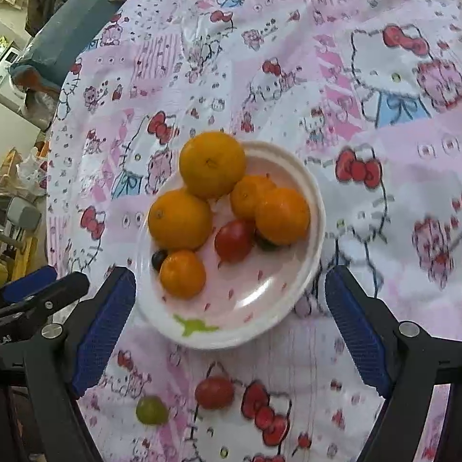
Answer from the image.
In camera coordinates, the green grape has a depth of 8.4 in.
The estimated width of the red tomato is 1.3 in.
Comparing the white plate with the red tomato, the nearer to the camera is the white plate.
